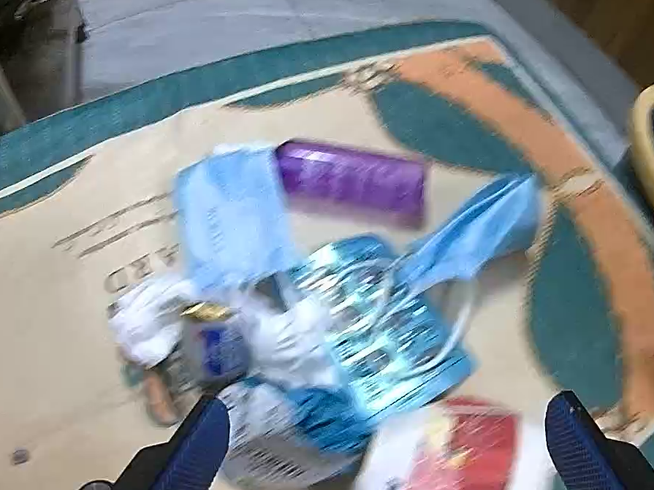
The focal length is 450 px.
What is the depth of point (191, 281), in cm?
20.1
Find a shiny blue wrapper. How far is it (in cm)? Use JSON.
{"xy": [382, 331], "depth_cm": 22.3}
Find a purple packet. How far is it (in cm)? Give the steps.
Pixel: (353, 181)
Endpoints: (344, 218), (356, 147)
Size in the image = sqrt((356 - 344)^2 + (218 - 147)^2) = 72 px
Physical size ≈ 4.2 cm
Distance from the camera = focal length * physical size / size in the image = 450 * 4.2 / 72 = 26.2 cm
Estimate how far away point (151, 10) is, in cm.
68.0
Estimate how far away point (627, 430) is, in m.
0.221
